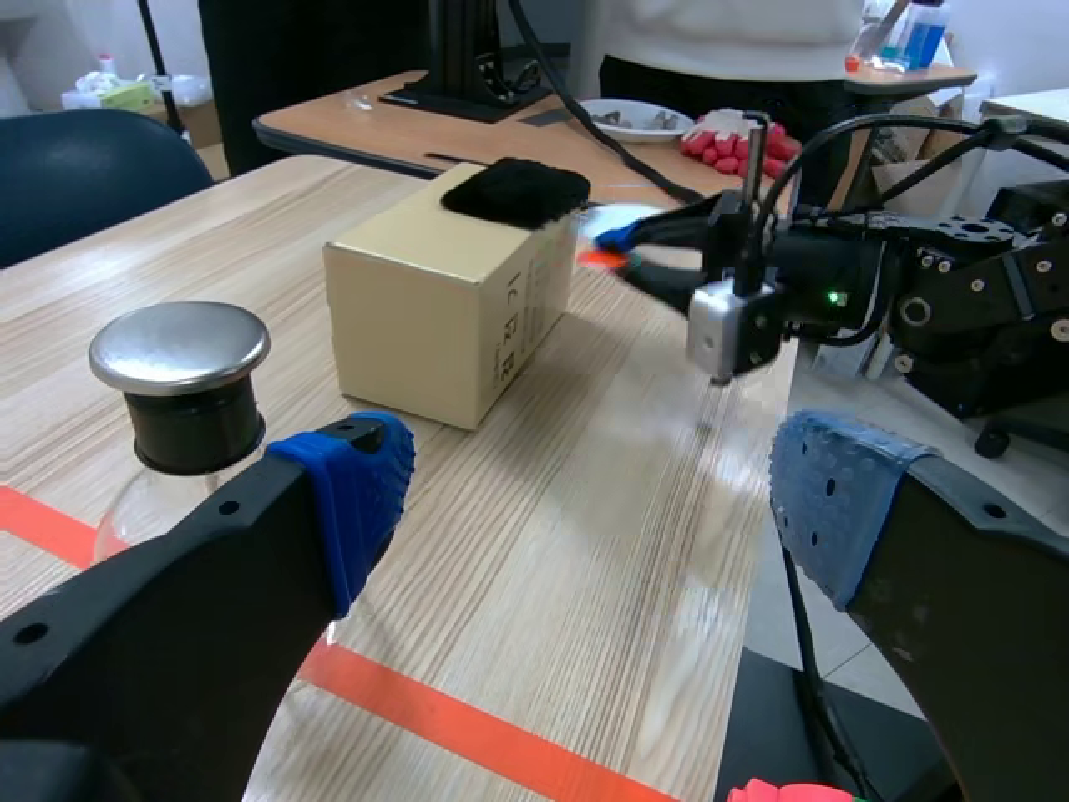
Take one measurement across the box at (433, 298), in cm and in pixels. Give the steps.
Actual size ≈ 12.8 cm
Edges: (378, 403), (476, 219)
Size in pixels = √((476 - 378)² + (403 - 219)²) = 208 px
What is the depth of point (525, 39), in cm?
96.9
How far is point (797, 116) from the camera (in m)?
0.996
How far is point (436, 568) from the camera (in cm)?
32.4
